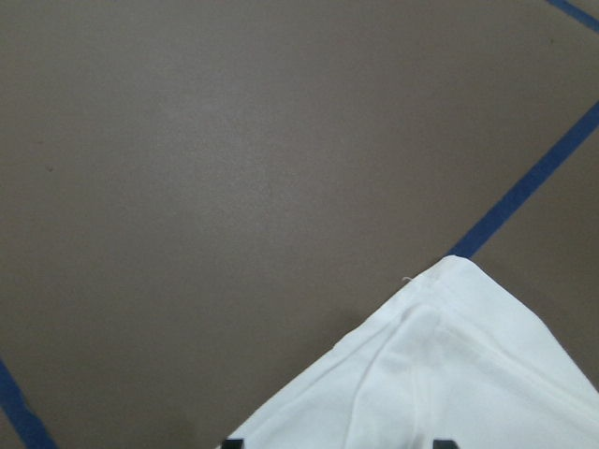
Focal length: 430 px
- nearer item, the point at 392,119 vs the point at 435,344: the point at 435,344
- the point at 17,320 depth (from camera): 20.3 cm
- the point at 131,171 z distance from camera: 23.7 cm
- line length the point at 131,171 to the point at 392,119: 15.1 cm
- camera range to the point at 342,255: 21.7 cm
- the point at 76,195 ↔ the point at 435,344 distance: 19.7 cm
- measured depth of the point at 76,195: 23.1 cm
